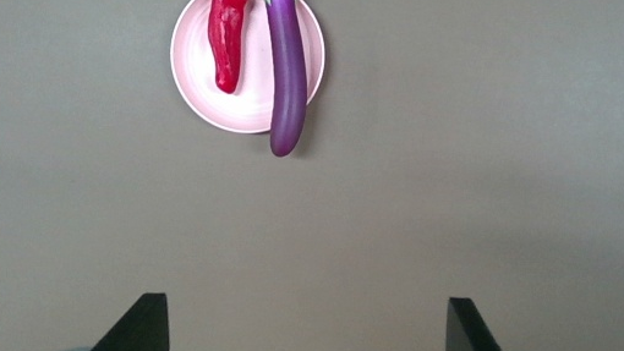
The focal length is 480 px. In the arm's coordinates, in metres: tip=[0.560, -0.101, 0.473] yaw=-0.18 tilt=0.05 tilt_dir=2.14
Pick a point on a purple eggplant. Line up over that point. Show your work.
Purple eggplant: pixel (289, 110)
Spot straight below the gripper: (343, 174)
Offset right in the picture ≈ -0.060 m
Offset up in the picture ≈ 0.085 m
Picture right, in the arm's axes = (cos(yaw), sin(yaw)) = (cos(-0.18), sin(-0.18)) = (0.984, -0.179)
Picture up, in the arm's axes = (-sin(yaw), cos(yaw)) = (0.179, 0.984)
Move = offset right × picture right + offset up × picture up = -0.060 × (0.984, -0.179) + 0.085 × (0.179, 0.984) = (-0.044, 0.094) m
New position = tip + move = (0.560, -0.101) + (-0.044, 0.094) = (0.516, -0.007) m
Distance to move = √((-0.044)² + 0.094²) = 0.104 m
Lined up to begin with (within 0.02 m)? 0.104 ≥ 0.02, so no
